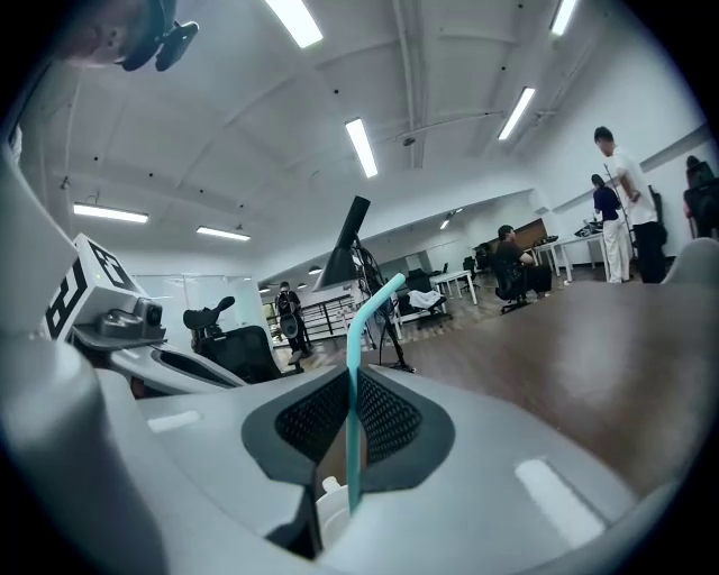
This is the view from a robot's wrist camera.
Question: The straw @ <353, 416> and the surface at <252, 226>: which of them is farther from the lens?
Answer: The surface at <252, 226>, it's more distant.

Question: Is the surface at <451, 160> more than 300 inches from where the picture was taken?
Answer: no

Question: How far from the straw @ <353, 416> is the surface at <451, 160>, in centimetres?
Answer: Just about 486.2 centimetres.

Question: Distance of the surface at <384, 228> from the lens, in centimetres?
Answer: 383.5 centimetres or so.

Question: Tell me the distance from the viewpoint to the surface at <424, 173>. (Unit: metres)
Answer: That's 3.424 metres.

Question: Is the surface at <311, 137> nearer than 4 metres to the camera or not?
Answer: yes

